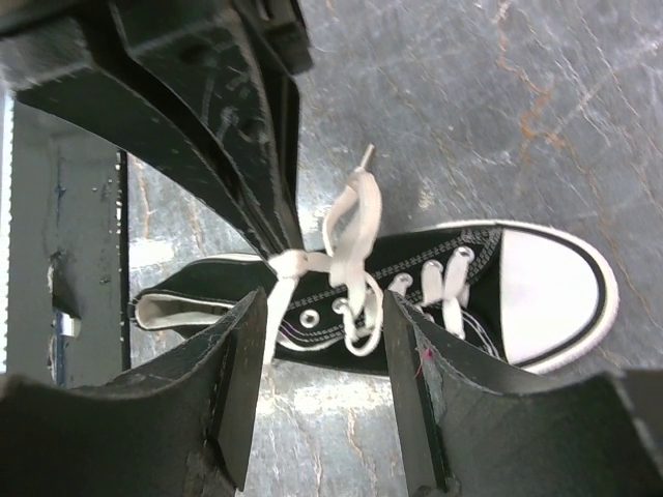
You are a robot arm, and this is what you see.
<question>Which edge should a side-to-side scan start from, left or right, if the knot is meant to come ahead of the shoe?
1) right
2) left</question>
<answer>2)</answer>
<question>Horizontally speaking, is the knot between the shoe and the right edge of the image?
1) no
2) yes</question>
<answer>1)</answer>
